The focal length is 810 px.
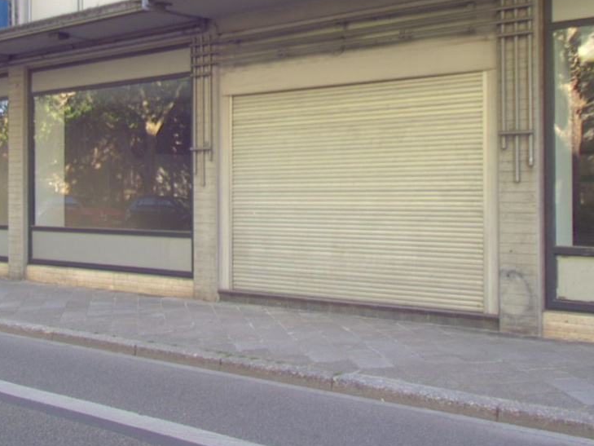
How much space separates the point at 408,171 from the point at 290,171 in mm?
1523

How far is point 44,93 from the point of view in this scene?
487 inches

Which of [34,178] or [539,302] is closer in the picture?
[539,302]

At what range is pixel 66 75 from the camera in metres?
12.1

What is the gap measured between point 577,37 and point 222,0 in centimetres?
381

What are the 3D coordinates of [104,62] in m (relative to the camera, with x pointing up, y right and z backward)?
(2.28, -2.81, -11.56)

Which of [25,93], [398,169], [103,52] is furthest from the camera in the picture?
[25,93]

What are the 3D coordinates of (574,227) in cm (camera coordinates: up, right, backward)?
(-3, 274, -864)

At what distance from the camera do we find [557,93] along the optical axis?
8.15 m

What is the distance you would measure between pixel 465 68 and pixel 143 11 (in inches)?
153

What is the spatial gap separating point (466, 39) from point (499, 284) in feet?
8.03

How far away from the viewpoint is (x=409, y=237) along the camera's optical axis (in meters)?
9.07

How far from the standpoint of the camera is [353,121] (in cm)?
940

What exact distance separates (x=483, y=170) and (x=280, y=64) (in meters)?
2.78

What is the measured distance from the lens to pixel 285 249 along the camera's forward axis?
9.96m

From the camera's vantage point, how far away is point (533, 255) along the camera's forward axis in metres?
8.23

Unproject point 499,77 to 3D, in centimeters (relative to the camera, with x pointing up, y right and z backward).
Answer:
(142, 199, -846)

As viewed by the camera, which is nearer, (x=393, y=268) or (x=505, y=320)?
(x=505, y=320)

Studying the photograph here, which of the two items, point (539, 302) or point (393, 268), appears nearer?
point (539, 302)

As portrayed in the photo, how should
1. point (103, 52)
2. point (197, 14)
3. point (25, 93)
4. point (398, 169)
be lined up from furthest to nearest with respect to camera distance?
point (25, 93) > point (103, 52) > point (197, 14) > point (398, 169)

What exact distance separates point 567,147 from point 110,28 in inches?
231

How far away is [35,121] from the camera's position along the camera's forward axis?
496 inches

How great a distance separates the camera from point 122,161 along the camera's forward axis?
19830mm
